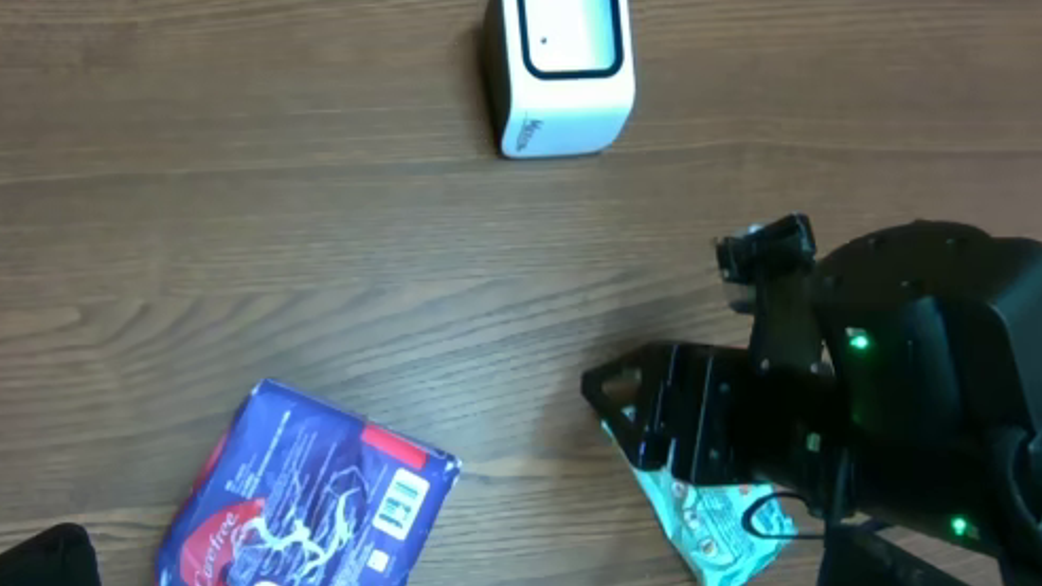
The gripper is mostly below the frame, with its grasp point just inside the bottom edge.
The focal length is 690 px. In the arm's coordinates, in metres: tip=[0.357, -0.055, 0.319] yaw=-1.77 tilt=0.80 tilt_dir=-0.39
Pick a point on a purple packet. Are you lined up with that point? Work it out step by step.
Purple packet: at (303, 521)
Where the gripper would land if it went straight down: (341, 556)
Error right in the picture ≈ -0.019 m
Error up in the picture ≈ 0.017 m
Picture right, in the arm's axes = (cos(yaw), sin(yaw)) = (cos(-1.77), sin(-1.77)) = (-0.198, -0.980)
Picture up, in the arm's axes = (-sin(yaw), cos(yaw)) = (0.980, -0.198)
Move = error right * picture right + error up * picture up = -0.019 * (-0.198, -0.980) + 0.017 * (0.980, -0.198) = (0.020, 0.015) m
Goal = tip + move = (0.357, -0.055) + (0.020, 0.015) = (0.377, -0.040) m
Distance to move = sqrt(0.020^2 + 0.015^2) = 0.025 m
Lined up (within 0.02 m)? 0.025 >= 0.02, so no
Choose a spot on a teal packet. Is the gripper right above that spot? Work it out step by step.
Teal packet: at (699, 510)
Where the gripper would land if it went straight down: (341, 556)
Error right in the picture ≈ 0.216 m
Error up in the picture ≈ 0.028 m
Picture right, in the arm's axes = (cos(yaw), sin(yaw)) = (cos(-1.77), sin(-1.77)) = (-0.198, -0.980)
Picture up, in the arm's axes = (-sin(yaw), cos(yaw)) = (0.980, -0.198)
Move = error right * picture right + error up * picture up = 0.216 * (-0.198, -0.980) + 0.028 * (0.980, -0.198) = (-0.015, -0.217) m
Goal = tip + move = (0.357, -0.055) + (-0.015, -0.217) = (0.342, -0.272) m
Distance to move = sqrt((-0.015)^2 + (-0.217)^2) = 0.218 m
Lined up (within 0.02 m)? 0.218 >= 0.02, so no
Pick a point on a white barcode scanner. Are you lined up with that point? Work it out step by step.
White barcode scanner: at (558, 15)
Where the gripper would land if it went straight down: (341, 556)
Error right in the picture ≈ 0.121 m
Error up in the picture ≈ 0.337 m
Picture right, in the arm's axes = (cos(yaw), sin(yaw)) = (cos(-1.77), sin(-1.77)) = (-0.198, -0.980)
Picture up, in the arm's axes = (-sin(yaw), cos(yaw)) = (0.980, -0.198)
Move = error right * picture right + error up * picture up = 0.121 * (-0.198, -0.980) + 0.337 * (0.980, -0.198) = (0.306, -0.185) m
Goal = tip + move = (0.357, -0.055) + (0.306, -0.185) = (0.663, -0.240) m
Distance to move = sqrt(0.306^2 + (-0.185)^2) = 0.358 m
Lined up (within 0.02 m)? 0.358 >= 0.02, so no
